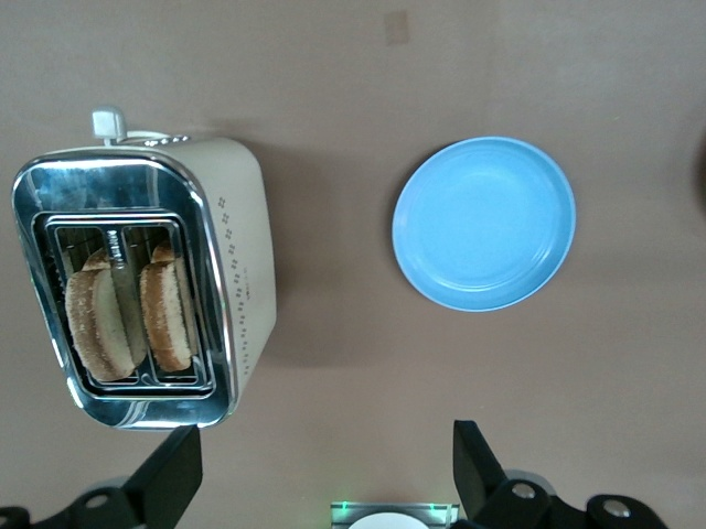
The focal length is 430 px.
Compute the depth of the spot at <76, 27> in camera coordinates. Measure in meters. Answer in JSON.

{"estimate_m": 0.438}

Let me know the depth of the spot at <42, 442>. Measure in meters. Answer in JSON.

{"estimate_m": 0.634}

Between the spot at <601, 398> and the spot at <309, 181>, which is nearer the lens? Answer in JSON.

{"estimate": "spot at <309, 181>"}

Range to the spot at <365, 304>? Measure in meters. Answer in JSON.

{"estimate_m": 0.535}

